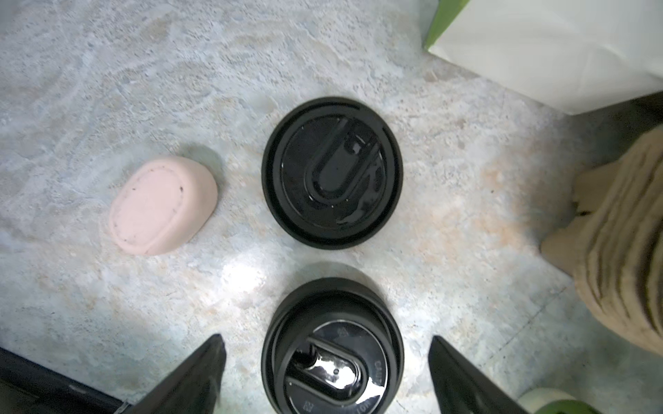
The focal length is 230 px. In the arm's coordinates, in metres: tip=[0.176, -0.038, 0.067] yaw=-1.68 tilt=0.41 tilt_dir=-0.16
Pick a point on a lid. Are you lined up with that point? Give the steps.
Lid: at (332, 164)
Spot straight below the gripper: (322, 304)
Error right in the picture ≈ 0.006 m
Error up in the picture ≈ 0.074 m
Picture right, in the arm's axes = (cos(yaw), sin(yaw)) = (cos(-1.68), sin(-1.68)) = (-0.109, -0.994)
Picture up, in the arm's axes = (-sin(yaw), cos(yaw)) = (0.994, -0.109)
Move = error right × picture right + error up × picture up = 0.006 × (-0.109, -0.994) + 0.074 × (0.994, -0.109) = (0.073, -0.014) m
New position = tip + move = (0.176, -0.038) + (0.073, -0.014) = (0.249, -0.052) m
Distance to move = √(0.073² + (-0.014)²) = 0.074 m
Lined up (within 0.02 m)? 0.074 ≥ 0.02, so no
